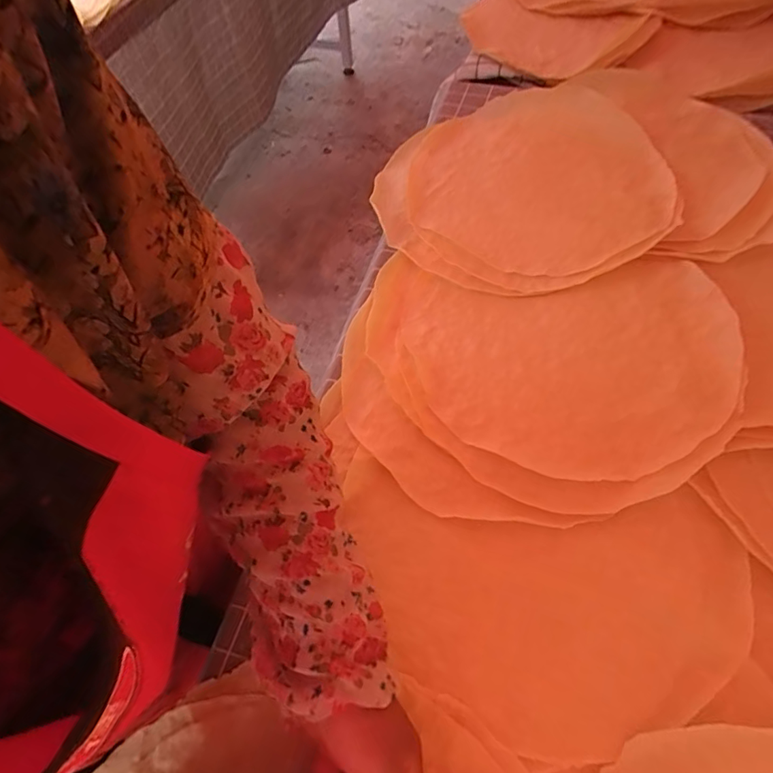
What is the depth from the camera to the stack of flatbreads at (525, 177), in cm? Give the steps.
Edge pixels: (392, 245), (648, 135)
Actual size parallel to the image plane ~ 37.5 cm
Apparent size = sqrt((648 - 392)**2 + (245 - 135)**2) = 279 px
Focal length ~ 480 px
Distance = focal length * actual size / apparent size = 480 * 37.5 / 279 = 64.5 cm
